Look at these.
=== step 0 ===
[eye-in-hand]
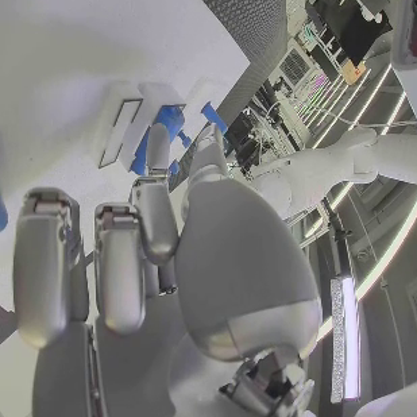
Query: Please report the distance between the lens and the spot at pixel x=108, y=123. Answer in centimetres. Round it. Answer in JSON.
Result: {"value_cm": 10}
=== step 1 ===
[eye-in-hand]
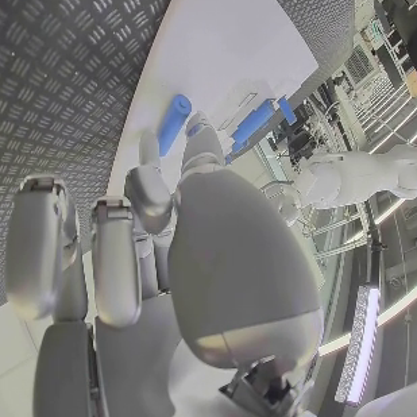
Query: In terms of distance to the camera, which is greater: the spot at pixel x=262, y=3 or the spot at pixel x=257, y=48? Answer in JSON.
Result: {"value": "spot at pixel x=257, y=48"}
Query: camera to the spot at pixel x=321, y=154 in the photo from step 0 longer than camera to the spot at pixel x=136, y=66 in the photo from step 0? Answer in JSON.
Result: {"value": true}
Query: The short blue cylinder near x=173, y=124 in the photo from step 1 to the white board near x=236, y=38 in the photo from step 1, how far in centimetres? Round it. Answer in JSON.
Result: {"value_cm": 7}
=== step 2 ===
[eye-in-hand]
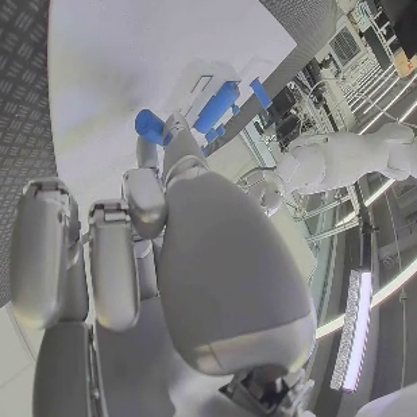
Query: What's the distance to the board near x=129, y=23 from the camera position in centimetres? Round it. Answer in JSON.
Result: {"value_cm": 7}
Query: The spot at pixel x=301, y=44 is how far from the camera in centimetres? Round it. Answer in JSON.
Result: {"value_cm": 29}
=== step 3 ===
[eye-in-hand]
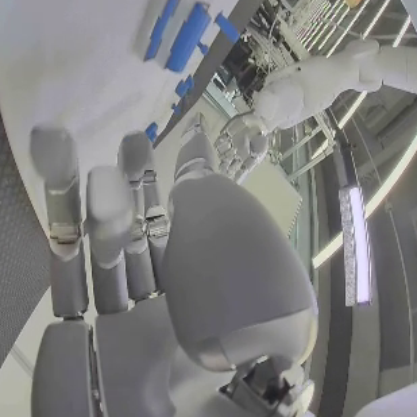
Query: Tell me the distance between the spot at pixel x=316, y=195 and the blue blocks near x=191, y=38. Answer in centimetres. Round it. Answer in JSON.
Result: {"value_cm": 266}
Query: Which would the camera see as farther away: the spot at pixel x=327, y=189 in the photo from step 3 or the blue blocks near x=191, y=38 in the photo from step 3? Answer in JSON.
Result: {"value": "spot at pixel x=327, y=189 in the photo from step 3"}
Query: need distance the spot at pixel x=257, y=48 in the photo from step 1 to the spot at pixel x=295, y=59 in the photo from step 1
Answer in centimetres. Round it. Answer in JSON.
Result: {"value_cm": 11}
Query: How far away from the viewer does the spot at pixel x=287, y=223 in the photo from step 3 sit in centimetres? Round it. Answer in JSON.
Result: {"value_cm": 145}
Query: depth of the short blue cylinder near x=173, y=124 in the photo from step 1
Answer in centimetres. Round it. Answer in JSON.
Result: {"value_cm": 12}
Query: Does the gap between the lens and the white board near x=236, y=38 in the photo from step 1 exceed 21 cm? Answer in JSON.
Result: {"value": false}
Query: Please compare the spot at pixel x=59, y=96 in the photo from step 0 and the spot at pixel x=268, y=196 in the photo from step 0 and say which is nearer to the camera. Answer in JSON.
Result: {"value": "spot at pixel x=59, y=96 in the photo from step 0"}
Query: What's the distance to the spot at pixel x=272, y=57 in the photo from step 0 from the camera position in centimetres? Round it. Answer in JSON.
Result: {"value_cm": 39}
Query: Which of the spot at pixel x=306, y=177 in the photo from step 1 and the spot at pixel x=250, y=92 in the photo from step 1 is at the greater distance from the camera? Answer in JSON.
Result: {"value": "spot at pixel x=306, y=177 in the photo from step 1"}
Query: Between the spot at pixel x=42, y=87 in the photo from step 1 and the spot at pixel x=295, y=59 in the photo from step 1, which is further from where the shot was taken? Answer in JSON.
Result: {"value": "spot at pixel x=295, y=59 in the photo from step 1"}
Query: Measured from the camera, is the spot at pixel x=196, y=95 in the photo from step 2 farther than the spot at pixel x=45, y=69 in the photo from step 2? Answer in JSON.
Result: {"value": true}
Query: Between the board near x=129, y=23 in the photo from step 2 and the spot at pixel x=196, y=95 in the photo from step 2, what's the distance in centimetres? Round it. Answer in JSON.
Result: {"value_cm": 10}
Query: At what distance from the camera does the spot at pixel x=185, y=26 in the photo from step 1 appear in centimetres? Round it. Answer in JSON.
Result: {"value_cm": 7}
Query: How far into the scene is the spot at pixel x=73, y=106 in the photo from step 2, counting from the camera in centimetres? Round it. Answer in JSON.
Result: {"value_cm": 8}
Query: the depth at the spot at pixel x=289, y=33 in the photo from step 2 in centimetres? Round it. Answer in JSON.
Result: {"value_cm": 21}
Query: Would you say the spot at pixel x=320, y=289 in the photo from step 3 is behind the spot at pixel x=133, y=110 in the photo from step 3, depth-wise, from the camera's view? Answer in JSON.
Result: {"value": true}
